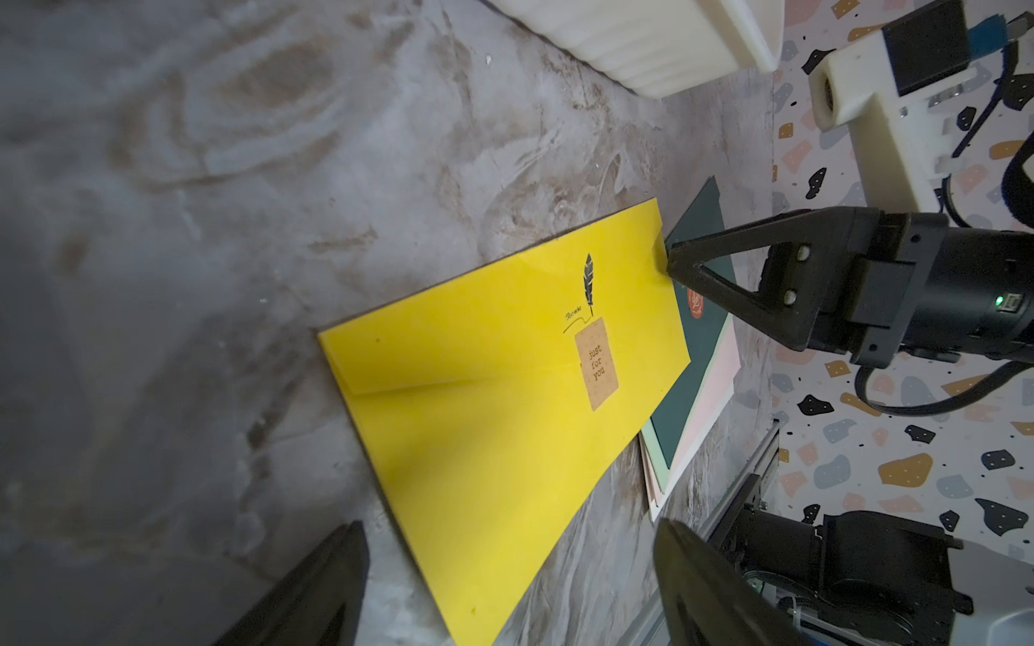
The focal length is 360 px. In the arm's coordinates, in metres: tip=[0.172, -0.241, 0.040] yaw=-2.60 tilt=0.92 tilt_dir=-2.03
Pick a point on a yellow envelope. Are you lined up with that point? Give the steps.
Yellow envelope: at (490, 442)
Spot straight below the gripper: (443, 505)
Offset right in the image ≈ 0.019 m
Offset up in the image ≈ 0.014 m
Image right, in the arm's axes = (cos(yaw), sin(yaw)) = (cos(-2.60), sin(-2.60)) = (-0.857, -0.516)
Image up, in the arm's axes = (-sin(yaw), cos(yaw)) = (0.516, -0.857)
Move = offset right · image right + offset up · image up = 0.019 · (-0.857, -0.516) + 0.014 · (0.516, -0.857) = (-0.009, -0.022) m
New position = tip + move = (0.172, -0.241) + (-0.009, -0.022) = (0.163, -0.263) m
Distance to move = √((-0.009)² + (-0.022)²) = 0.024 m
Lined up (within 0.02 m)? 0.024 ≥ 0.02, so no
